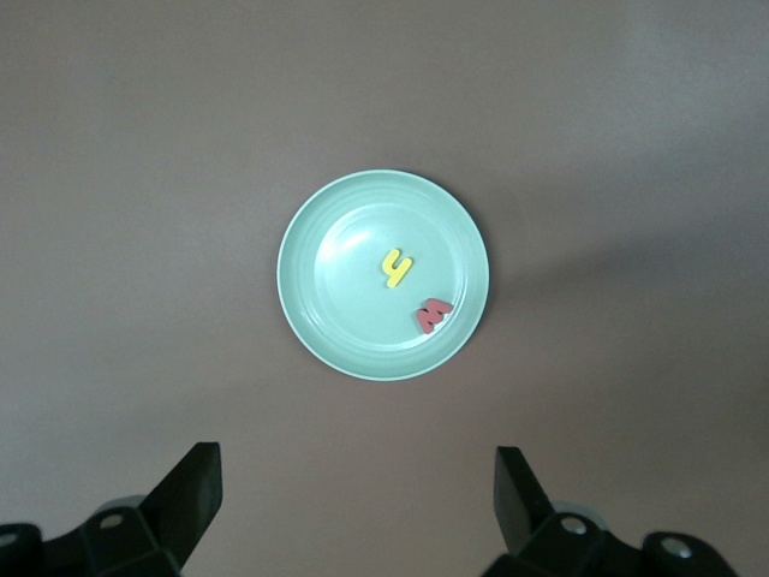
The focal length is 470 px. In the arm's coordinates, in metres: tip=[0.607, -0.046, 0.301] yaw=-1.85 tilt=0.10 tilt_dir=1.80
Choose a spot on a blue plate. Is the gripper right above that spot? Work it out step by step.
Blue plate: pixel (382, 261)
Where the gripper would land: (405, 315)
Error right in the image: about -0.020 m
Error up in the image: about 0.052 m
Image right, in the arm's axes = (cos(yaw), sin(yaw)) = (cos(-1.85), sin(-1.85)) = (-0.276, -0.961)
Image up, in the arm's axes = (-sin(yaw), cos(yaw)) = (0.961, -0.276)
Move = error right * image right + error up * image up = -0.020 * (-0.276, -0.961) + 0.052 * (0.961, -0.276) = (0.055, 0.005) m
New position = tip + move = (0.607, -0.046) + (0.055, 0.005) = (0.662, -0.041) m
Distance to move = sqrt(0.055^2 + 0.005^2) = 0.055 m
Lined up (within 0.02 m)? 0.055 >= 0.02, so no
